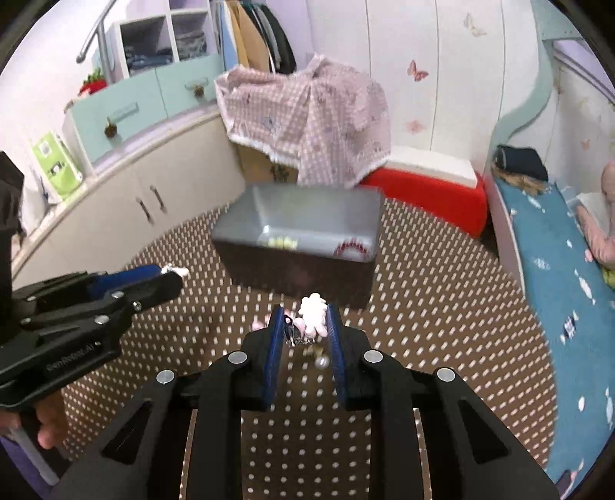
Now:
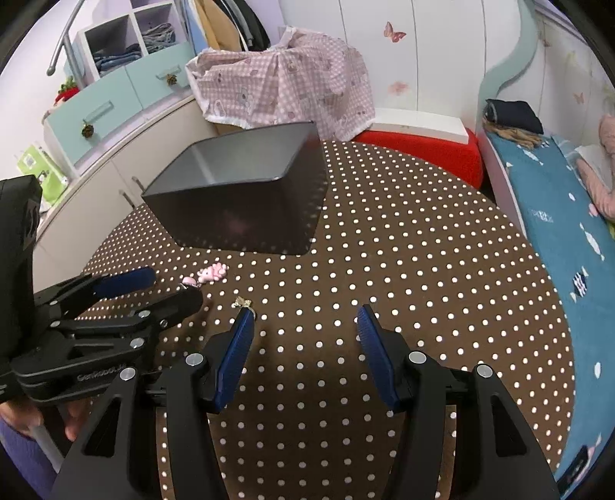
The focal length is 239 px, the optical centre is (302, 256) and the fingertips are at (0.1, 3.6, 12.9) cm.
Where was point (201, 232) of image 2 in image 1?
[262, 275]
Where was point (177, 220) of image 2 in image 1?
[239, 262]
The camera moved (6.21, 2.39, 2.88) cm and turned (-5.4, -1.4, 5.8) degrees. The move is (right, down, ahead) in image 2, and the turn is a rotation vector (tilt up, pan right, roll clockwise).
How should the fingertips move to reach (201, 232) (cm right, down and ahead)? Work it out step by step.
Match in image 1: (262, 275)
Lens distortion: too large to triangulate
Depth ≈ 19.0 cm
Right of the camera ≈ -8.6 cm
Down from the camera ≈ -2.1 cm
Offset = (right, down, depth) - fingertips = (-8.6, -2.1, 19.0) - (0.1, 3.6, 12.9) = (-8.7, -5.7, 6.1) cm
Is that point where the fingertips would close? no
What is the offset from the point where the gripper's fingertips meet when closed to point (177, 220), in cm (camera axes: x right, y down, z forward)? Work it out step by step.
Match in image 1: (239, 262)
Lens distortion: too large to triangulate
Depth ≈ 18.6 cm
Right of the camera ≈ -11.0 cm
Down from the camera ≈ -3.1 cm
Offset = (right, down, depth) - fingertips = (-11.0, -3.1, 18.6) - (0.1, 3.6, 12.9) = (-11.1, -6.7, 5.7) cm
Is that point where the fingertips would close? no
